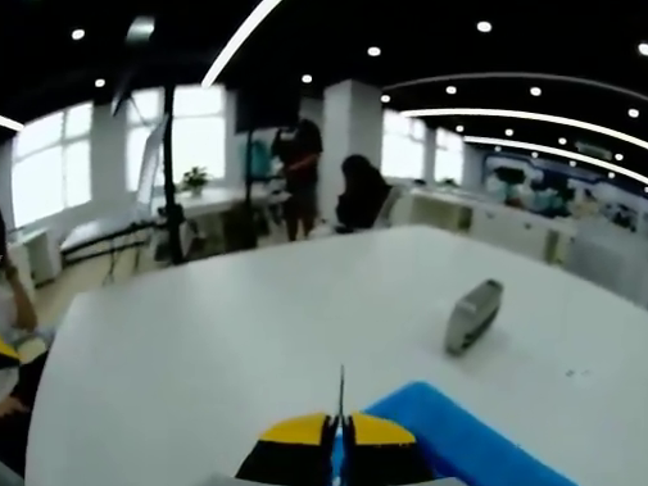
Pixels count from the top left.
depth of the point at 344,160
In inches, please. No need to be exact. approximately 67 in
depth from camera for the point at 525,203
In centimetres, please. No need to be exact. approximately 385 cm
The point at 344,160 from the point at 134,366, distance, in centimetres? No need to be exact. approximately 166 cm
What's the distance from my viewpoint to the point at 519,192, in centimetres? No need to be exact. approximately 394 cm
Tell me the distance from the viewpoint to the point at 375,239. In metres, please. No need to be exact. approximately 0.82 m
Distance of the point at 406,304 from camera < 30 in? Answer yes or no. yes
